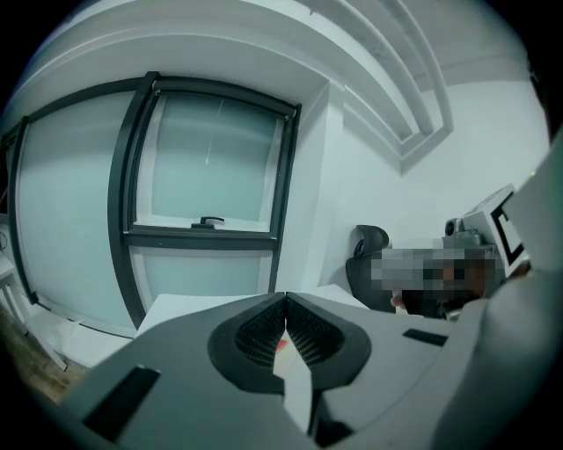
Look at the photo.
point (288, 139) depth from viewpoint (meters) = 0.705
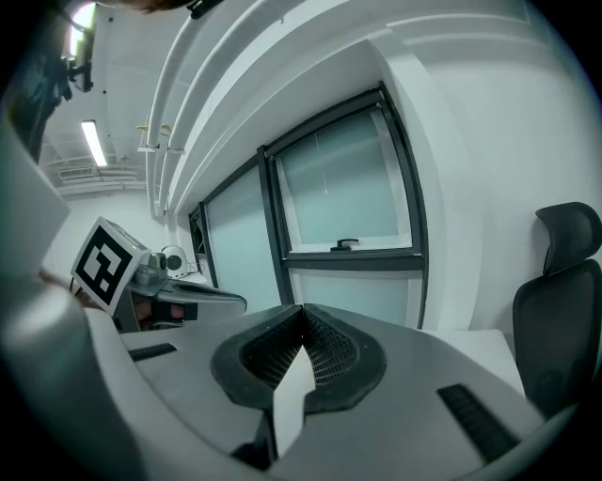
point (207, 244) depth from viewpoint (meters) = 2.021
